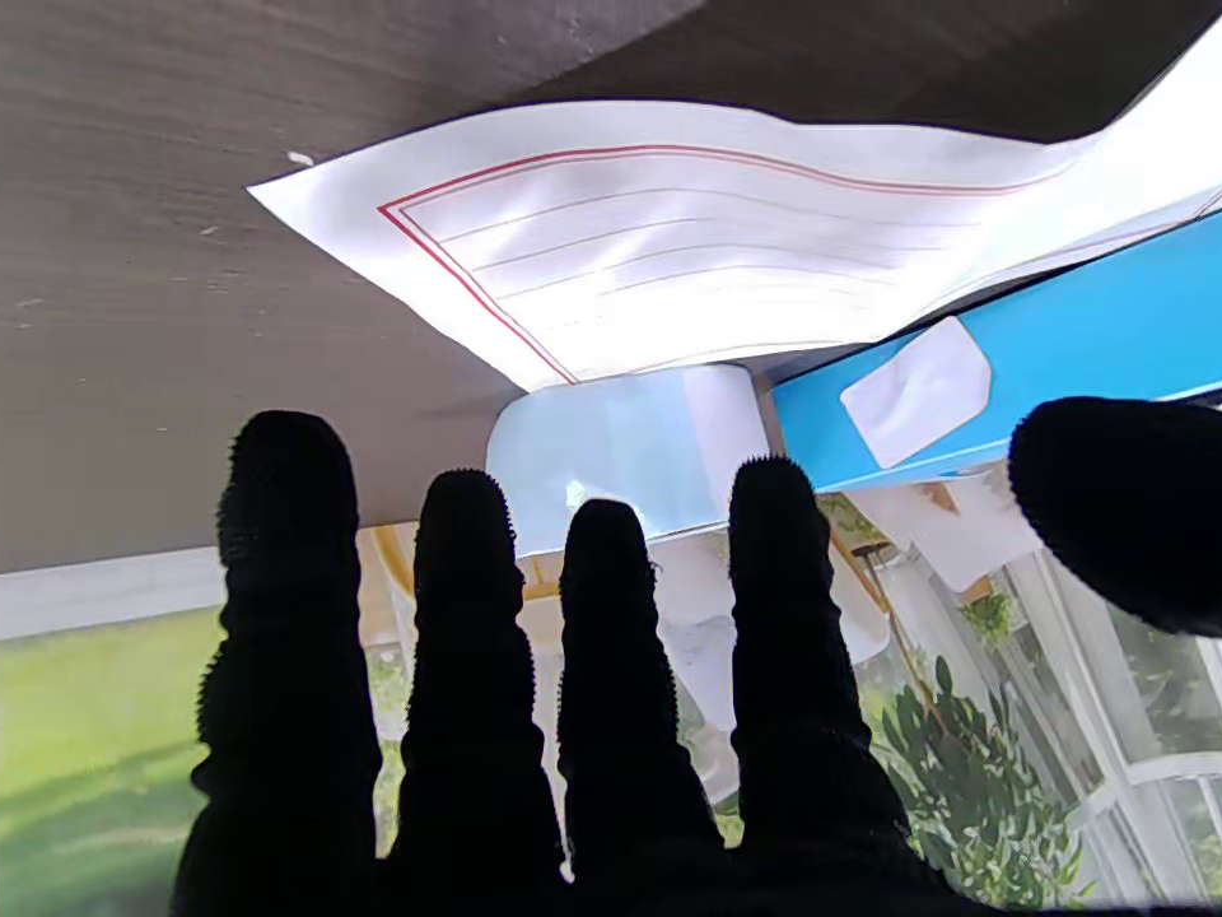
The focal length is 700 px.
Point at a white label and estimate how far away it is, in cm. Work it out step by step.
Pixel: (917, 394)
Edge pixels: (897, 354), (947, 435)
Size in the image = √((947 - 897)² + (435 - 354)²) = 95 px
Actual size ≈ 4.1 cm
Distance = focal length × actual size / size in the image = 700 × 4.1 / 95 = 30.2 cm
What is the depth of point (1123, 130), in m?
0.167
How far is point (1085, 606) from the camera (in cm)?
93.7
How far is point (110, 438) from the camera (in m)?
0.212
